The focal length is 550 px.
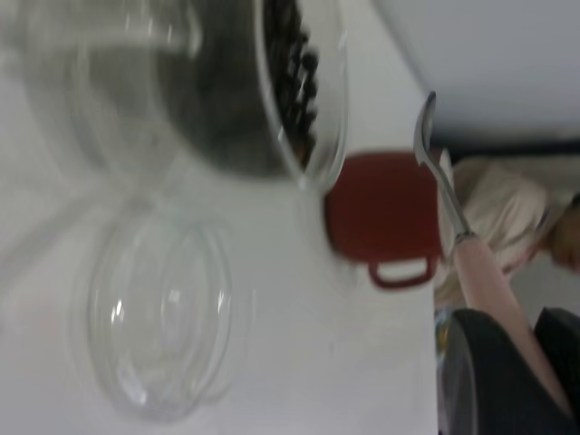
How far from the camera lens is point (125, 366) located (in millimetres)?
217

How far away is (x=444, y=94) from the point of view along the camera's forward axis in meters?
0.899

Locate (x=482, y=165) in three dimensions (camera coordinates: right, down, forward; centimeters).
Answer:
(38.9, -12.2, 116.8)

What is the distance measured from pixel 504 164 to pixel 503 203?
0.192 metres

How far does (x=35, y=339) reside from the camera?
18.1cm

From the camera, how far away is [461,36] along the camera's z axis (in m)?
0.721

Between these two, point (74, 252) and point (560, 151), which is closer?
point (74, 252)

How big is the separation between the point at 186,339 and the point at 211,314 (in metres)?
0.023

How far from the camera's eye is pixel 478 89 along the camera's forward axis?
887 mm

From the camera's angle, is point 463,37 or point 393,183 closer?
point 393,183

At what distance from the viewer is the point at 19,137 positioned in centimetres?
17.9

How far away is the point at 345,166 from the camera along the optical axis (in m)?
0.428

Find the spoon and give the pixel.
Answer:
(446,192)

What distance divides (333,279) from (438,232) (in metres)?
0.093

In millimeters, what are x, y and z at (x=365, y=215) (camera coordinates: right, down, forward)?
(50, -6, 403)

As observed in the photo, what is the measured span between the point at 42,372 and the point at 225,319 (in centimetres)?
11.3

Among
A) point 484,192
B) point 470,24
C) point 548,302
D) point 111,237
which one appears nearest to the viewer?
point 111,237

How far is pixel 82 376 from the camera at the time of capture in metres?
0.198
